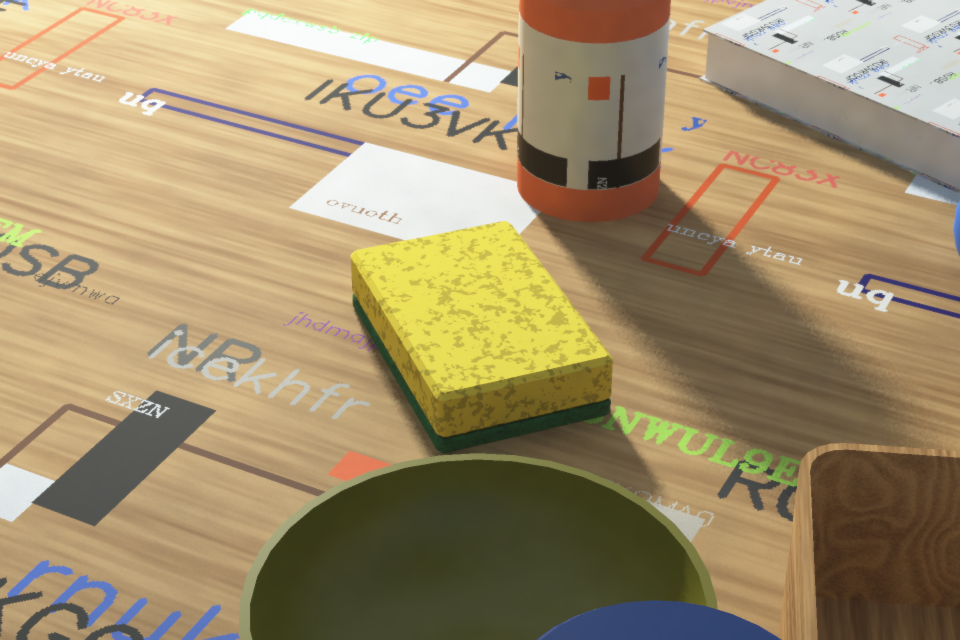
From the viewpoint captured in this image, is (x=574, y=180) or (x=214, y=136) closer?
(x=574, y=180)

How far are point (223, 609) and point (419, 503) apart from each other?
68mm

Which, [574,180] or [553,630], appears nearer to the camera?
[553,630]

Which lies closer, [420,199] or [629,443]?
[629,443]

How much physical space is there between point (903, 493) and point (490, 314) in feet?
0.570

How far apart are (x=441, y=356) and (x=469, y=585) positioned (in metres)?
0.098

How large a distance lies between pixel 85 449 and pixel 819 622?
25.2cm

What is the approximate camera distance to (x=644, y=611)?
0.396 m

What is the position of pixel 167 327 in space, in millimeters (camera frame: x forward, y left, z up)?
(700, 116, -3)

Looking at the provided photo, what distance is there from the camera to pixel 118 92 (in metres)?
0.856

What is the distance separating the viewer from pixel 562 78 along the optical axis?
28.72 inches

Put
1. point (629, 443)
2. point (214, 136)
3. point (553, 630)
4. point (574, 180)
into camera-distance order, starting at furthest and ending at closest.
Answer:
point (214, 136)
point (574, 180)
point (629, 443)
point (553, 630)

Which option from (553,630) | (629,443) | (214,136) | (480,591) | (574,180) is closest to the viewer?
(553,630)

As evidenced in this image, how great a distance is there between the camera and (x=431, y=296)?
2.208 feet

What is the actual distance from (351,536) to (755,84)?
364 millimetres

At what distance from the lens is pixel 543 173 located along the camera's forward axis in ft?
2.488

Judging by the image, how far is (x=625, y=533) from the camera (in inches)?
22.10

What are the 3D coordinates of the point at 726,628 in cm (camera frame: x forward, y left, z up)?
(39.1, -5.1, -6.4)

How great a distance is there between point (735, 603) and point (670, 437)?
0.084 m

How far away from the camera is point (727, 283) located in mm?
725

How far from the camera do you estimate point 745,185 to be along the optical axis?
0.787m

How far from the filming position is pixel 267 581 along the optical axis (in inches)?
21.12

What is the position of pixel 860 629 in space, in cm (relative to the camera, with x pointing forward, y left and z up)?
(56.4, -11.4, -9.3)
